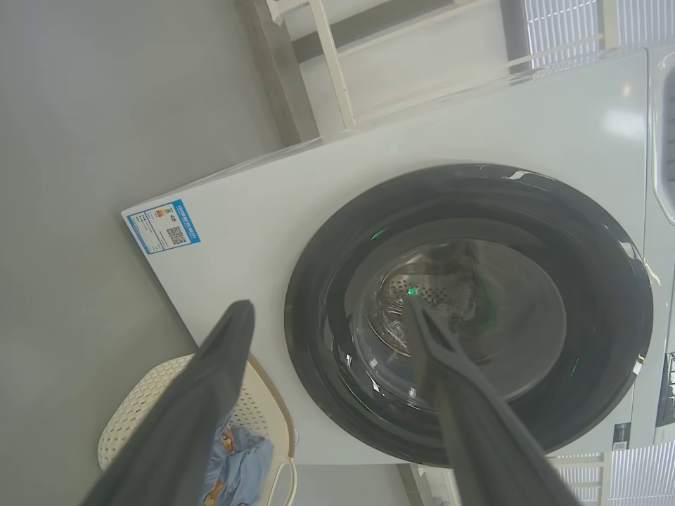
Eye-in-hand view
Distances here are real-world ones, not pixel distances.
Prompt: need distance the spot at pixel (x=542, y=401) to the spot at pixel (x=583, y=173)
Response: 31.4 centimetres

Prompt: Estimate depth: the spot at pixel (x=637, y=299).
Response: 39.1 centimetres

Prompt: Next: the spot at pixel (x=387, y=371) or the spot at pixel (x=627, y=319), which is closer to the camera?
Response: the spot at pixel (x=627, y=319)

Prompt: How far is the spot at pixel (x=209, y=230) from where the picture was taken?
Response: 47.0 centimetres

Prompt: Between the spot at pixel (x=529, y=231) and the spot at pixel (x=209, y=230), what's the distance?
Response: 39.6 centimetres

Prompt: Between the spot at pixel (x=529, y=231) and the spot at pixel (x=542, y=401), which is nearer the lens?
Response: the spot at pixel (x=529, y=231)

Prompt: Please verify whether the lens is less than 90 centimetres from the spot at pixel (x=583, y=173). Write 1 for yes and 0 for no.
Response: 1

